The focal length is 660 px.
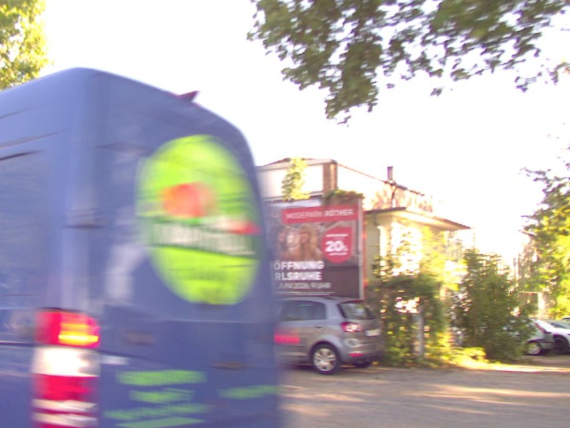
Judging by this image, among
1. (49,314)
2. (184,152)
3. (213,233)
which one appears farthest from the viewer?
(49,314)

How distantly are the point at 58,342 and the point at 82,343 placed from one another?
0.52ft

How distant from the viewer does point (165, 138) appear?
262 centimetres

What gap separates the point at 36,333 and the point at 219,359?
98 centimetres

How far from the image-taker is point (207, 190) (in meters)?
2.46

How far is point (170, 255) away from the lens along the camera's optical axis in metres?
2.42

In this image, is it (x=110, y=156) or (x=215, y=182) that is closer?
(x=215, y=182)

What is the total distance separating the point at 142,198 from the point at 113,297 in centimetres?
41

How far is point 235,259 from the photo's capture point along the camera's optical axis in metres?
2.44

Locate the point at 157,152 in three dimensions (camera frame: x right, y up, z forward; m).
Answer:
(-0.51, 0.24, 2.65)

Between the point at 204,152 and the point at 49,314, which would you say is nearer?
the point at 204,152

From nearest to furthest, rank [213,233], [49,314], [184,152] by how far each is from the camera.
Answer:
[213,233] < [184,152] < [49,314]

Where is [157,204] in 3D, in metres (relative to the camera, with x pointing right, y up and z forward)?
(-0.50, 0.04, 2.59)

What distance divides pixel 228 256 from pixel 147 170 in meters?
0.54

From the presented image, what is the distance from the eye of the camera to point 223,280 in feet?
7.74

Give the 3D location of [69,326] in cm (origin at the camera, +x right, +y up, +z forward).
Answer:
(-89, -45, 264)

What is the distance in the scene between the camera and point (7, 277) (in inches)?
118

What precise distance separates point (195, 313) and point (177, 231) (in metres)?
0.32

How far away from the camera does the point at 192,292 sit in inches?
92.8

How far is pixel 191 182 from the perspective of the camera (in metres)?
2.52

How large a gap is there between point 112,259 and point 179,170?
0.44m

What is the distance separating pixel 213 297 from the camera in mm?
2300

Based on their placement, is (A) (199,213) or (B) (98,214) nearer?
(A) (199,213)
